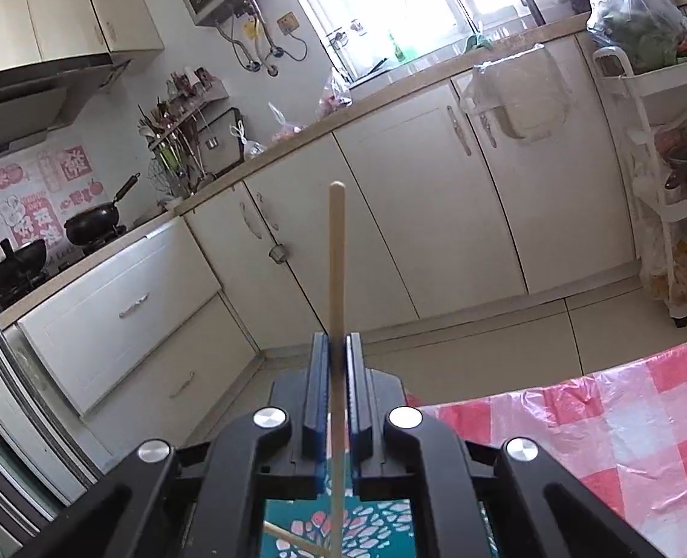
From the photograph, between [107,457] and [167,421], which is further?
[167,421]

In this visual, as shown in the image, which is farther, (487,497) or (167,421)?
(167,421)

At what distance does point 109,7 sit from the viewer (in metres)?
1.229

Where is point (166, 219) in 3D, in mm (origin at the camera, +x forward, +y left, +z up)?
(1283, 671, 219)

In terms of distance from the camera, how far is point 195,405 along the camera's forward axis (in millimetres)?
1237

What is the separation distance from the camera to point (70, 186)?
1417 millimetres

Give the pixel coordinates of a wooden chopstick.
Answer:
(336, 274)

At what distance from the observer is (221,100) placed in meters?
1.602

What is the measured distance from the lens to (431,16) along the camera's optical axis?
119.6 cm

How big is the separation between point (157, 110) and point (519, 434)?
204.7cm

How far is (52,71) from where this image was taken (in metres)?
0.934

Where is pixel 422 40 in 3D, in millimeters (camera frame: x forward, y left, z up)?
(1263, -327, 960)

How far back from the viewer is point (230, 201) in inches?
48.55

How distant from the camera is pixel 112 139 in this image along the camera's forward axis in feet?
5.375

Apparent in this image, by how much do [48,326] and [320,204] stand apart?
2.975 ft

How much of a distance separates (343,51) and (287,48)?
252 millimetres

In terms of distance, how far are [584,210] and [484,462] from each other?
39.75 inches
